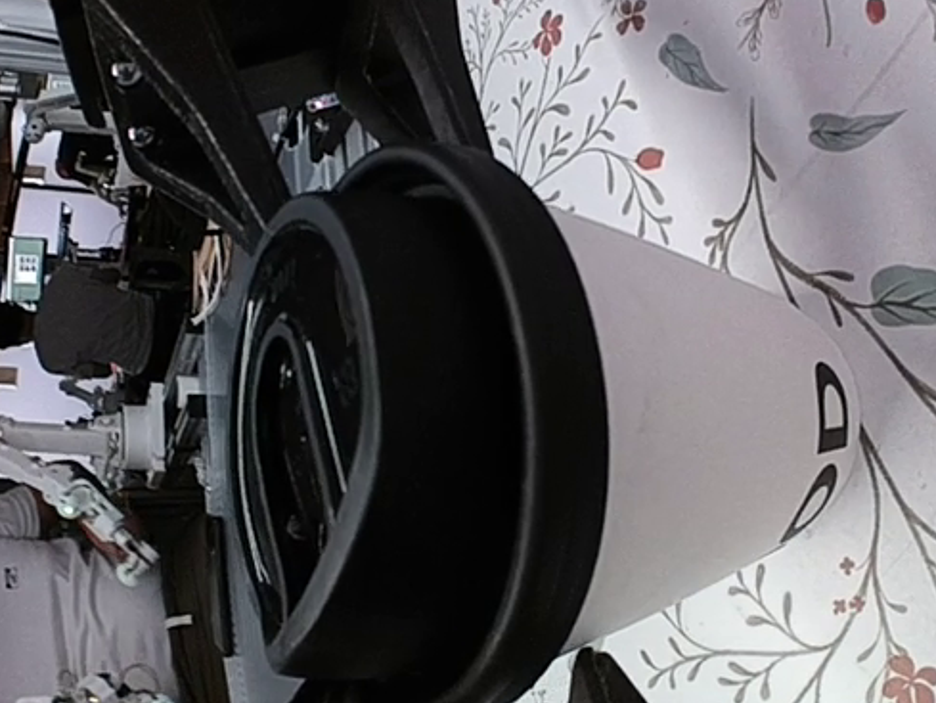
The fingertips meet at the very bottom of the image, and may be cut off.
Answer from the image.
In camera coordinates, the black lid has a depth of 6.5 cm.
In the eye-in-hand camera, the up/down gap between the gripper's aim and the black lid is 5.2 cm up.
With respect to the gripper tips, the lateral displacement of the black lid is 0.5 cm left.
